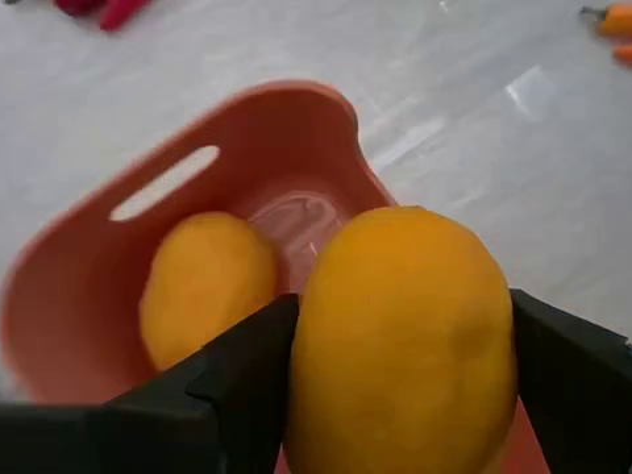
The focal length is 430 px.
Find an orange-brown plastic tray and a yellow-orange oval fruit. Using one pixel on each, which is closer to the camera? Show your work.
Orange-brown plastic tray: at (290, 178), depth ≈ 21.5 cm
Yellow-orange oval fruit: at (403, 399), depth ≈ 7.5 cm
Depths: 7.5 < 21.5
Answer: yellow-orange oval fruit
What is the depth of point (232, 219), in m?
0.19
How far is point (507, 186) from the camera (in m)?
0.23
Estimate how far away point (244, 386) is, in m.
0.07
